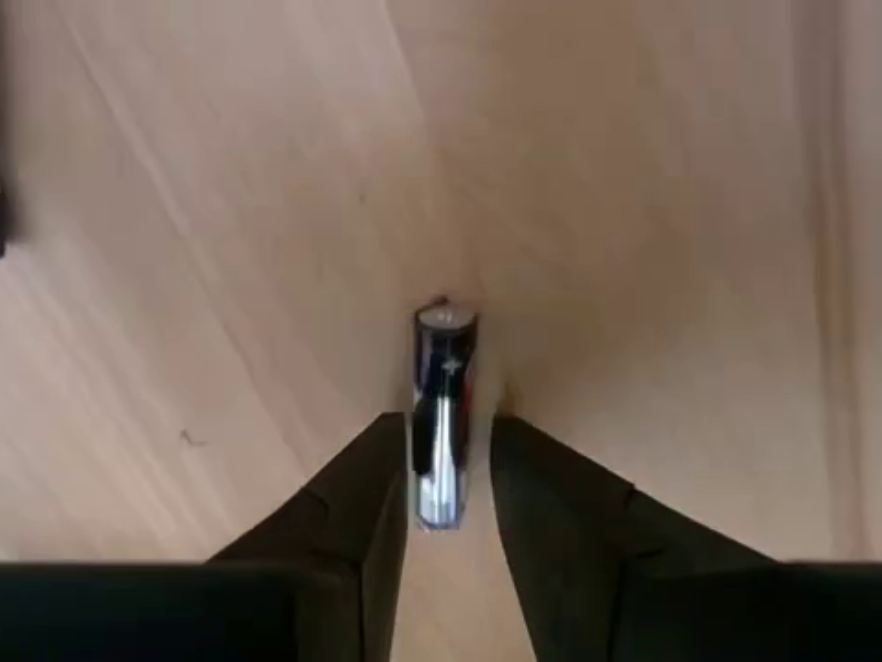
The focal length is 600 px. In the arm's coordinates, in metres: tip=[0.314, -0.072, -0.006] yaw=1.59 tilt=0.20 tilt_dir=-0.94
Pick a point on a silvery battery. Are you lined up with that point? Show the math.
Silvery battery: at (440, 398)
Spot straight below the gripper: (460, 441)
Error right in the picture ≈ -0.004 m
Error up in the picture ≈ 0.012 m
Picture right, in the arm's axes = (cos(yaw), sin(yaw)) = (cos(1.59), sin(1.59)) = (-0.019, 1.000)
Picture up, in the arm's axes = (-sin(yaw), cos(yaw)) = (-1.000, -0.019)
Move = error right × picture right + error up × picture up = -0.004 × (-0.019, 1.000) + 0.012 × (-1.000, -0.019) = (-0.012, -0.004) m
Goal = tip + move = (0.314, -0.072) + (-0.012, -0.004) = (0.302, -0.076) m
Distance to move = √((-0.012)² + (-0.004)²) = 0.013 m
Lined up (within 0.02 m)? 0.013 < 0.02, so yes
